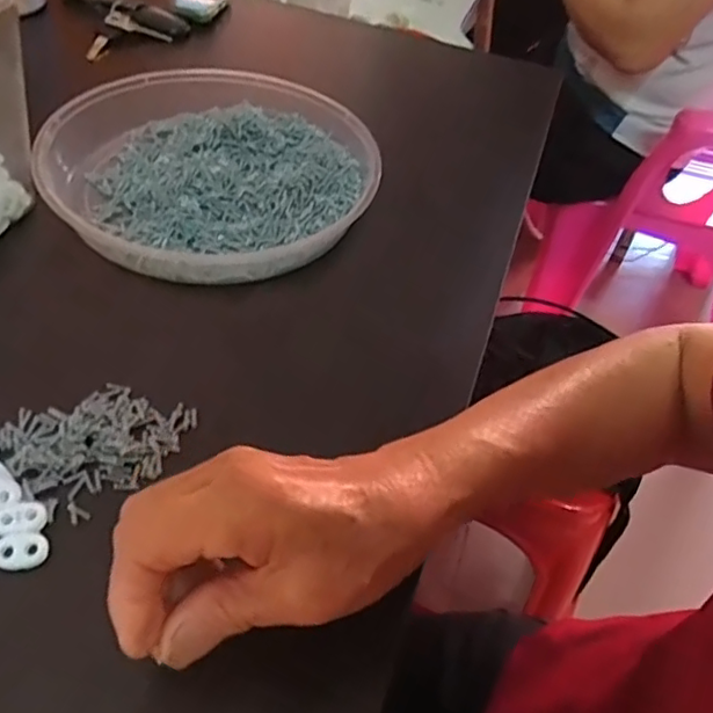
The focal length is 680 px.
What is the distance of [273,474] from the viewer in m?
0.232

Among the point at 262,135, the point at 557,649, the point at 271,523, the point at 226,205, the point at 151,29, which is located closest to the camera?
the point at 271,523

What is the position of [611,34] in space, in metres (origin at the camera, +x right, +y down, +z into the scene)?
(0.356, -0.450, 0.941)

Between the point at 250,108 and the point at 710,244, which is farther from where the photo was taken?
the point at 710,244

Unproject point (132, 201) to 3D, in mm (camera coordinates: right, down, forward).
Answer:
(-158, -110, 481)

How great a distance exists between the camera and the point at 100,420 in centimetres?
35.6

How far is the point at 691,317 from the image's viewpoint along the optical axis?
1741mm

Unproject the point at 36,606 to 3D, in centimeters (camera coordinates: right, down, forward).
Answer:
(-13.9, 10.9, 29.9)

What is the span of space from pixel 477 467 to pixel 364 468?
4.6 centimetres

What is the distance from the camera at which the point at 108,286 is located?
1.437 ft

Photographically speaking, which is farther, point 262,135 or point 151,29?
point 151,29

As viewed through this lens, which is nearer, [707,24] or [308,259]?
[308,259]

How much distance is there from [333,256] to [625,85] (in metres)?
0.782

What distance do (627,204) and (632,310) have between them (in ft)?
1.949

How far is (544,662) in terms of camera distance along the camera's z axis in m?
0.422

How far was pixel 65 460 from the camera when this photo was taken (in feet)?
1.115

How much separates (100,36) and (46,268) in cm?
31.9

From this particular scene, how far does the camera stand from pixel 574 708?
0.342 metres

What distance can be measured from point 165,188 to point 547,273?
1.227 meters

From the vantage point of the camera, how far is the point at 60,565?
0.310 m

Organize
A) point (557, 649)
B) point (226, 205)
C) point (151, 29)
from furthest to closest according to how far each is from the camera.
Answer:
1. point (151, 29)
2. point (226, 205)
3. point (557, 649)

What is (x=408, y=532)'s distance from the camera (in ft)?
0.817
